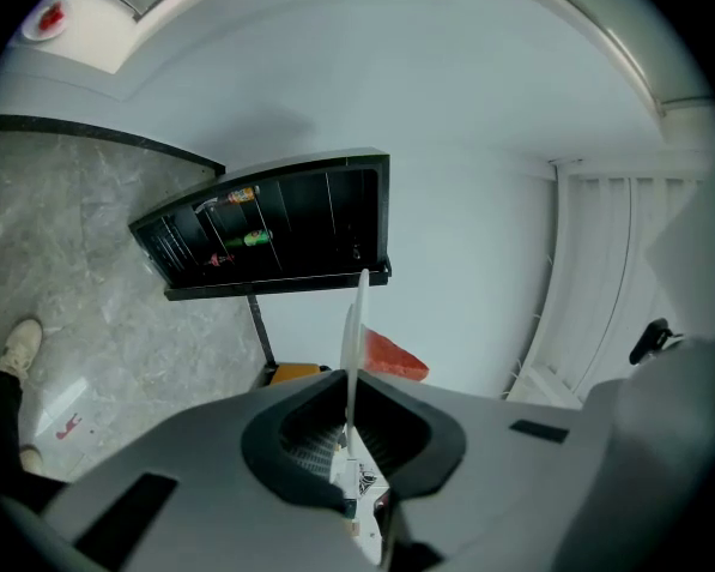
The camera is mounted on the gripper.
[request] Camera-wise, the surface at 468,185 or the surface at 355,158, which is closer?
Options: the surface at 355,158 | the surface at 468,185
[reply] the surface at 355,158
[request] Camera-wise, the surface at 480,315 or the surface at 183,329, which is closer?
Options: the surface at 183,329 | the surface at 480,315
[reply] the surface at 183,329
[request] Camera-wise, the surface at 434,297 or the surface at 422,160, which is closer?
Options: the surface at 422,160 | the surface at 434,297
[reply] the surface at 422,160
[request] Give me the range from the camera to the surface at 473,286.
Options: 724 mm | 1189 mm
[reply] 1189 mm
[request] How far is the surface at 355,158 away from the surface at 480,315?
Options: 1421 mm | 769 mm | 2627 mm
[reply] 1421 mm
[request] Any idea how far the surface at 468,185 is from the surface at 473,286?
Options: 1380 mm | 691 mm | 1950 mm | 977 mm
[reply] 691 mm
